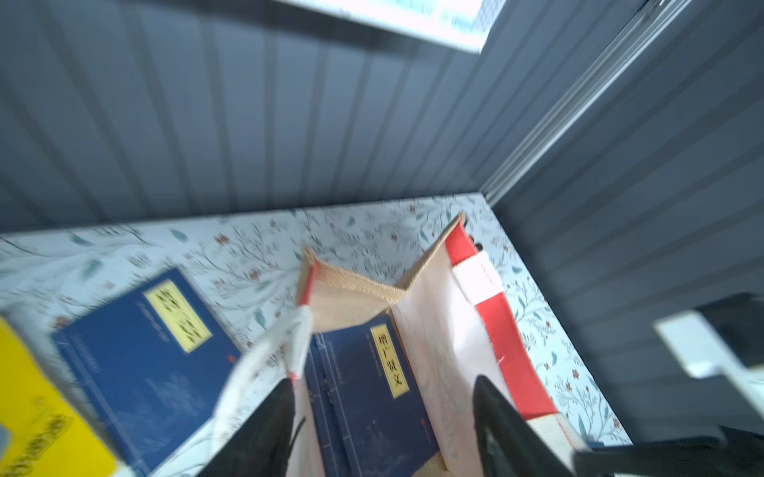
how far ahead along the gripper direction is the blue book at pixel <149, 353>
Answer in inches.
6.4 inches
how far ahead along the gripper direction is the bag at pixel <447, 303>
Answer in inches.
5.9 inches
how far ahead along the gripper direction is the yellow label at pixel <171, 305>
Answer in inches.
8.3 inches
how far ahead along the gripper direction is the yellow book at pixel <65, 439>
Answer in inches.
3.3 inches
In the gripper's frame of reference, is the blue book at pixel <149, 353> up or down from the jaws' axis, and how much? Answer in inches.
Down: 6.7 inches
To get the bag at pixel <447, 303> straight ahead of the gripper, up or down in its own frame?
Down
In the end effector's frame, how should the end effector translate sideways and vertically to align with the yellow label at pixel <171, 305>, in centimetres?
Left: 27.3 centimetres, then down: 14.3 centimetres
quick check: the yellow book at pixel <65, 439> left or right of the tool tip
Left
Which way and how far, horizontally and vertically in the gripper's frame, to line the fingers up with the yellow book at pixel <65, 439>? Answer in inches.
Left: 11.9 inches, then down: 7.5 inches
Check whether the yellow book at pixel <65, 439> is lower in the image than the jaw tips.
Yes
